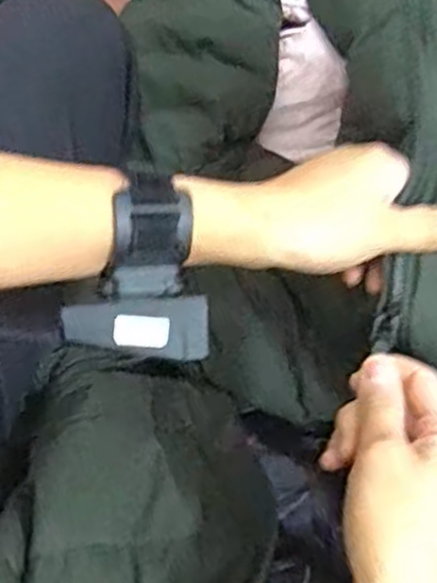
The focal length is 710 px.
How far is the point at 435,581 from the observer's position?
30.8cm

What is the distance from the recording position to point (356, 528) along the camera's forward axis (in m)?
0.319

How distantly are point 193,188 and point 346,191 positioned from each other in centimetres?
7.8

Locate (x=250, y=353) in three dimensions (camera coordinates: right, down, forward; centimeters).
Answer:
(2.3, 4.3, 53.9)

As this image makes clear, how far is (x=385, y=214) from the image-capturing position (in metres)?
0.352

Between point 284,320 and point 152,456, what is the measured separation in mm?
142

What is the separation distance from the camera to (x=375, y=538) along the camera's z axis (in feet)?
1.025

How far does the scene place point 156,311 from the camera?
0.336 meters

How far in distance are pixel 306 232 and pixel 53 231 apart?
0.118m

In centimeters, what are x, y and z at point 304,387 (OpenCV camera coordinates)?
(6.1, 6.6, 54.0)

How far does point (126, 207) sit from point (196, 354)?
0.077 m

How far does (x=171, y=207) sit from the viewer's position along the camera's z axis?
12.40 inches

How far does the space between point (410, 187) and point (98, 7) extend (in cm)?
28.1

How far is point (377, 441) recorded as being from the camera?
1.092ft

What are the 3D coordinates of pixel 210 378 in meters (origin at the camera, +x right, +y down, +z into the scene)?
(-0.006, 0.062, 0.545)

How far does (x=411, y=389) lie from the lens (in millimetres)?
360

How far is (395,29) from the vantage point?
37.3cm
